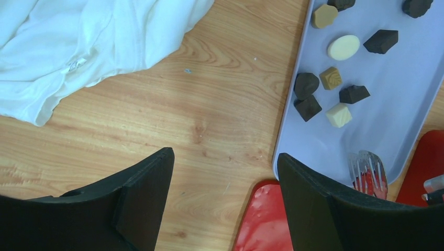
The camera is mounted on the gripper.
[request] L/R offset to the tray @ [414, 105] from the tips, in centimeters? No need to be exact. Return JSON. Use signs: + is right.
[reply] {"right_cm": 28}
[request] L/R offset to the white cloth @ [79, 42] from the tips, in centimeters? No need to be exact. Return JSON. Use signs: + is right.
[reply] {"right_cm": -13}
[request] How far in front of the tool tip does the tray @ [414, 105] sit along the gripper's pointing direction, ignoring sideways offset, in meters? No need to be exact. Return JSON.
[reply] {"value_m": 0.16}
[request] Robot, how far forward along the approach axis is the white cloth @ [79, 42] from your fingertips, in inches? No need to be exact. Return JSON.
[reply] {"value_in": 4}
